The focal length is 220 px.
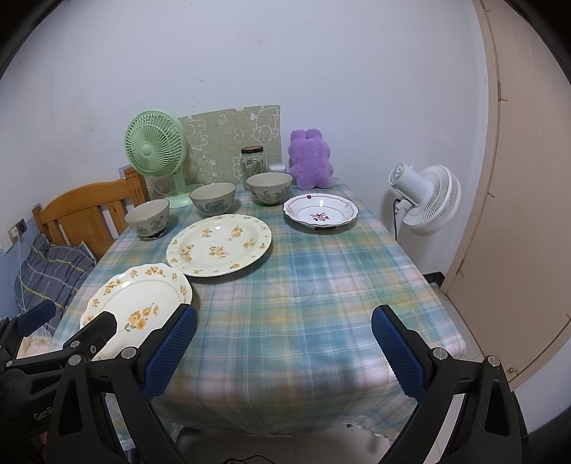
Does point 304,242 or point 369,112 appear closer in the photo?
point 304,242

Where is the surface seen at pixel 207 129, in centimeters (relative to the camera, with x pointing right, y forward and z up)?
(-26.8, 65.8, 40.2)

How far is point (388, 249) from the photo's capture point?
401 mm

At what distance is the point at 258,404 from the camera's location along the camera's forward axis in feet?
0.613

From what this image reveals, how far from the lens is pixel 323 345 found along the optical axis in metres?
0.246

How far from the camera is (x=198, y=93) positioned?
1.895 feet

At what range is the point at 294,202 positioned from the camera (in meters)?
0.534

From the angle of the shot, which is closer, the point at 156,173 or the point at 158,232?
the point at 158,232

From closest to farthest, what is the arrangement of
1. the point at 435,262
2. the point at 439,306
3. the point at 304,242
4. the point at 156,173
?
the point at 439,306, the point at 304,242, the point at 156,173, the point at 435,262

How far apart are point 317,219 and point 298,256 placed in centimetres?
14.3

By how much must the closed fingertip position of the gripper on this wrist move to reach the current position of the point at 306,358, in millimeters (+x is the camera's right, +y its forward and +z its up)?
(24, 103, -97)

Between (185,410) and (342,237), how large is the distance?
413 millimetres

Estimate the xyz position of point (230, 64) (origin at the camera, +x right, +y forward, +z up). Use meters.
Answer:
(-0.177, 0.531, 0.598)

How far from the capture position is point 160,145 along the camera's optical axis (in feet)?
1.550

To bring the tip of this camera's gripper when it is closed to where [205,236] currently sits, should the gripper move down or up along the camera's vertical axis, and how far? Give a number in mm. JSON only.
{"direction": "up", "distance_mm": 54}

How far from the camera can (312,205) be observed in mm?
553

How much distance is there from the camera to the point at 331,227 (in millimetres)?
467

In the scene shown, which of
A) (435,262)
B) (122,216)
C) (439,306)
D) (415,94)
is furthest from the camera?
(435,262)

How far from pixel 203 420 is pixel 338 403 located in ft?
0.602

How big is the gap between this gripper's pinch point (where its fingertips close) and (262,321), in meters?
0.169

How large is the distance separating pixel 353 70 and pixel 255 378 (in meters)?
0.883

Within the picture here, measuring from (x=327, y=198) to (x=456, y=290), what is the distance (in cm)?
111.1

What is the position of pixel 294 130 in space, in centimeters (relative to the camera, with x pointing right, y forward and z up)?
(3.4, 68.2, 38.9)

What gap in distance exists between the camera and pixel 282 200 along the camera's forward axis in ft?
2.025

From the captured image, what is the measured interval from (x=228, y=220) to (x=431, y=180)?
0.699 metres

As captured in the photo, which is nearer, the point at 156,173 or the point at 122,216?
the point at 156,173

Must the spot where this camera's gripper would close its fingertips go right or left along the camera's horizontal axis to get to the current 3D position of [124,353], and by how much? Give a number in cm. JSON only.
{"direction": "left", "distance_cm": 6.2}
